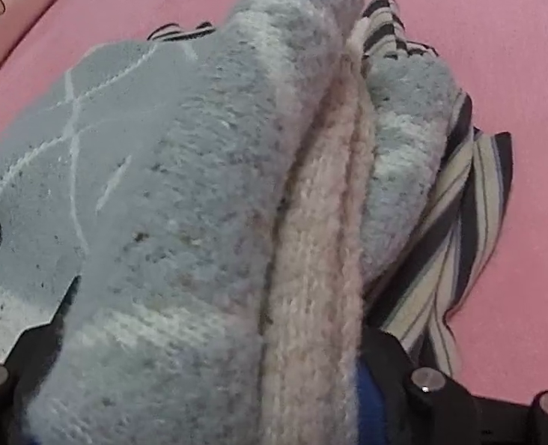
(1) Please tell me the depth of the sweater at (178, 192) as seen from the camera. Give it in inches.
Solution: 3.0in.
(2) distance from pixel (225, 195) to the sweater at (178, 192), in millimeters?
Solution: 8mm.
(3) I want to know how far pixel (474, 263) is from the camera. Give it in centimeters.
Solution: 16.4cm.
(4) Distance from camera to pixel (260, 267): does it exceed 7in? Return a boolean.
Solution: False
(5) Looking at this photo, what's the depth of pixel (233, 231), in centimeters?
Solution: 7.6cm.
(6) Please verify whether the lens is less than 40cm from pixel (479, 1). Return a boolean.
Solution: True
